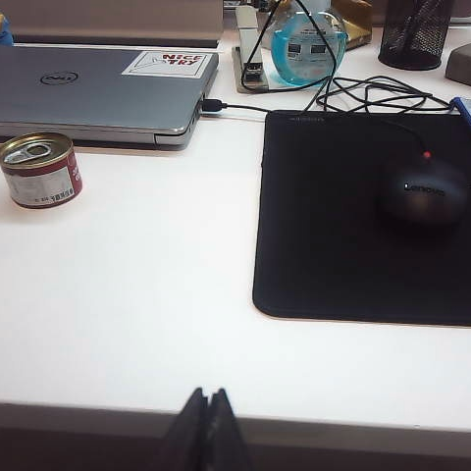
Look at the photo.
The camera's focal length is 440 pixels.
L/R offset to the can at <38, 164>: Left by 6.0 inches
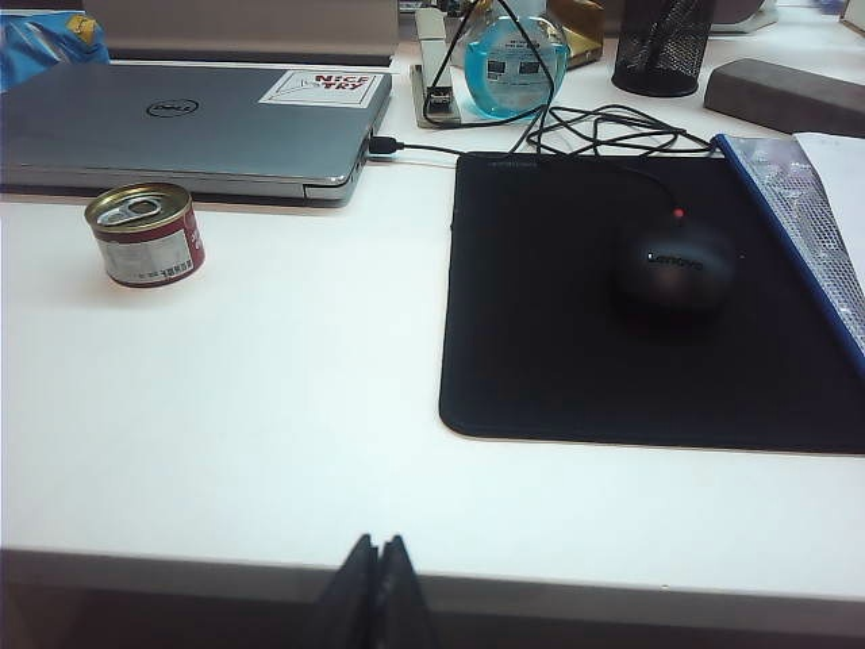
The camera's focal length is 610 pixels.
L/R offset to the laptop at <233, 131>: Left by 6.1 inches
